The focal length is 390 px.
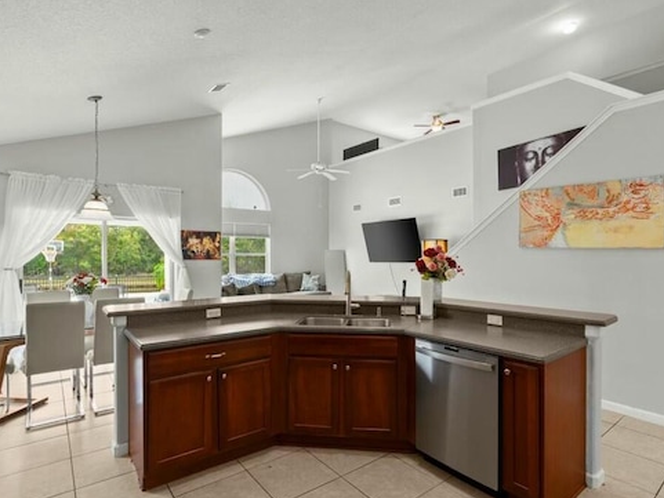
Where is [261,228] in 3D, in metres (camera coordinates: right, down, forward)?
(-1.56, -0.46, 8.94)

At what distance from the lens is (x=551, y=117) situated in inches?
179

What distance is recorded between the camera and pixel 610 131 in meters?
3.46

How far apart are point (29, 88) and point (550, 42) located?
636 cm

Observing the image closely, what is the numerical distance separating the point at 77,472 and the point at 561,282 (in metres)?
4.25

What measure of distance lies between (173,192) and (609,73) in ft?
21.8

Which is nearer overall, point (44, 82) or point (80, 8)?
point (80, 8)

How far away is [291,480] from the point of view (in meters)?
2.50

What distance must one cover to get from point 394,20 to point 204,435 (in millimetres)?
4143

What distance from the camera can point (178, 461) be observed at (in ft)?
8.18

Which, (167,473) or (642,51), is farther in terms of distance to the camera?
(642,51)

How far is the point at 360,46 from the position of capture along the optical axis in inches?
181

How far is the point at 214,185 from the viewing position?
266 inches

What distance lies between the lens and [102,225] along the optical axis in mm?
6134

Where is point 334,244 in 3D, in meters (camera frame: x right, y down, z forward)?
(0.09, -0.10, 9.38)

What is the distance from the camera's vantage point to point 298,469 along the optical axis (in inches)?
103

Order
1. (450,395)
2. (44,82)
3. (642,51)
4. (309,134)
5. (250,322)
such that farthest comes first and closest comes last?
(309,134), (642,51), (44,82), (250,322), (450,395)

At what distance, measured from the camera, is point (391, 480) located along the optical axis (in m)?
2.47

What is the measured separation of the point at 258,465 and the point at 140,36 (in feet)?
11.2

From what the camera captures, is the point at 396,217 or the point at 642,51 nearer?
the point at 642,51

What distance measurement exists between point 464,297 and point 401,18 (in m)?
3.16

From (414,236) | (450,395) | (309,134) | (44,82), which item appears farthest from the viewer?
(309,134)

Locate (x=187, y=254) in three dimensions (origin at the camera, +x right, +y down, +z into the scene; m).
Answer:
(-2.36, 0.09, 6.57)
